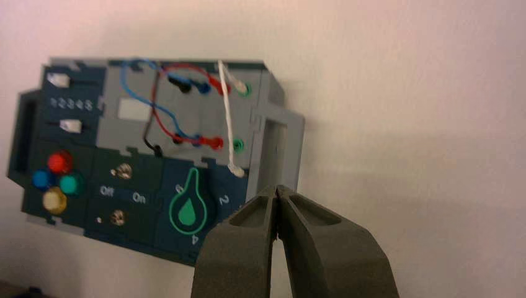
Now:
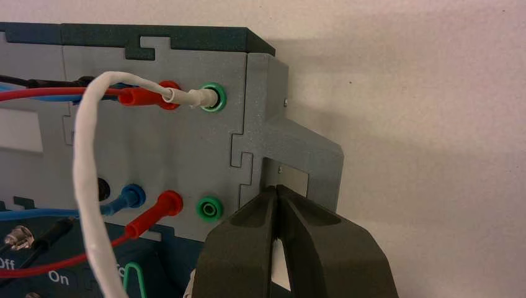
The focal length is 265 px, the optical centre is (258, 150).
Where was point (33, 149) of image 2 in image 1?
[143, 119]
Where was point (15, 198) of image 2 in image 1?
[126, 147]
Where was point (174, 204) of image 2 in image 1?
[219, 143]
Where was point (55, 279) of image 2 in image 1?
[136, 199]
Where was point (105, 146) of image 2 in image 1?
[187, 114]
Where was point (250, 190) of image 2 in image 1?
[259, 134]
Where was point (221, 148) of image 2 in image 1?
[246, 113]
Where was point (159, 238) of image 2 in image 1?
[206, 166]
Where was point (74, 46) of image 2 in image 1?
[182, 68]
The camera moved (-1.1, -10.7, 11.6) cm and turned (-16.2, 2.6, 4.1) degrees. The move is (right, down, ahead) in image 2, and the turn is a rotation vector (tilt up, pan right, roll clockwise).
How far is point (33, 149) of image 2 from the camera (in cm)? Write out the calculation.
In image 1: (143, 119)
Lens distortion: small
Without the rotation = (143, 119) rotated by (16.2, -2.6, -4.1) degrees = (114, 47)
Shift in y = 47 - 149 = -102 px
Pixels from centre = 47 - 150 = -103 px
Depth = (focal length * move down - pixels from centre * move ahead) / shift = (265 * (-10.7) - (-103) * 11.6) / (-102) = (-2835.5 - (-1194.8)) / (-102) = -1640.7 / (-102) = 16.1 cm
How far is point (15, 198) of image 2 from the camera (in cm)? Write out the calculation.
In image 1: (126, 147)
Lens distortion: small
Without the rotation = (126, 147) rotated by (16.2, -2.6, -4.1) degrees = (102, 80)
Shift in y = 80 - 198 = -118 px
Pixels from centre = 80 - 150 = -70 px
Depth = (focal length * move down - pixels from centre * move ahead) / shift = (265 * (-10.7) - (-70) * 11.6) / (-118) = (-2835.5 - (-812)) / (-118) = -2023.5 / (-118) = 17.1 cm
